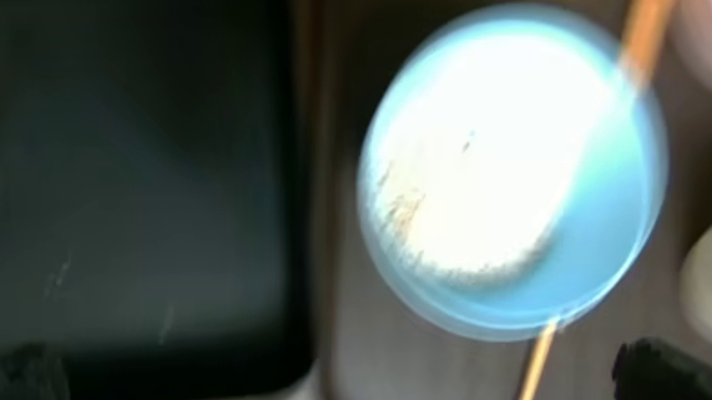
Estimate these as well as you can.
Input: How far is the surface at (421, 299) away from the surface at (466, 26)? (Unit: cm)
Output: Just about 13 centimeters.
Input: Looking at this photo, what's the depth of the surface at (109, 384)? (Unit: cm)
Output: Somewhere near 25 centimeters.
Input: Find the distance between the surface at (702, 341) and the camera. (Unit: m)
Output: 0.30 meters, roughly.
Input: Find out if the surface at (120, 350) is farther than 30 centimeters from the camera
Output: No
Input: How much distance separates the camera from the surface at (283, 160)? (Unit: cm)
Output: 26 centimeters.
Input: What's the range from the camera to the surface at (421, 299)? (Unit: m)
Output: I'd say 0.28 meters.
